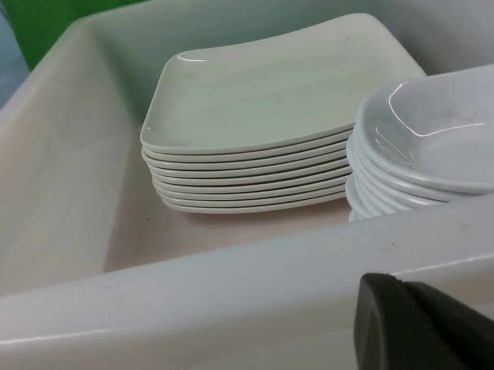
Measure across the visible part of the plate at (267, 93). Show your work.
True size ≈ 23.0 cm
Edge pixels: (145, 119), (412, 58)
Size in the image = sqrt((412 - 145)^2 + (119 - 58)^2) = 274 px
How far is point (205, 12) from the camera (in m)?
0.56
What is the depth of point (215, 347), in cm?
13.8
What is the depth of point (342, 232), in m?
0.15
